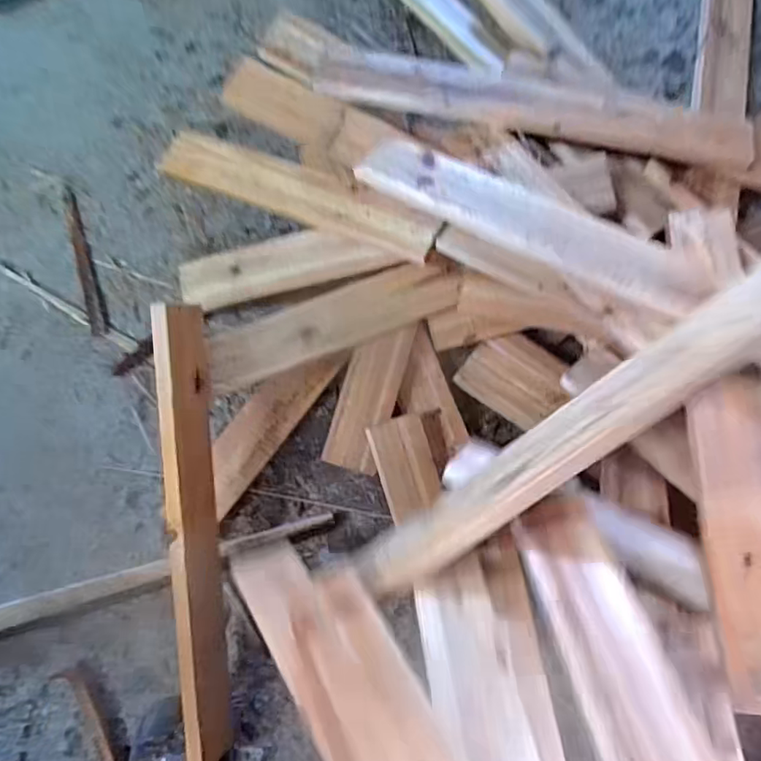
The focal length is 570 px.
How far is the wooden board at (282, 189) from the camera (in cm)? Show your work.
Edge pixels: (168, 145), (433, 241)
True span ~ 32.7 cm
Span in the image = sqrt((433 - 168)**2 + (241 - 145)**2) = 282 px
Distance from the camera = focal length * true span / span in the image = 570 * 32.7 / 282 = 66.1 cm
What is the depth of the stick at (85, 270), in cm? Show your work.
Edge pixels: (67, 185), (103, 336)
True span ~ 19.3 cm
Span in the image = sqrt((103 - 67)**2 + (336 - 185)**2) = 155 px
Distance from the camera = focal length * true span / span in the image = 570 * 19.3 / 155 = 71.0 cm
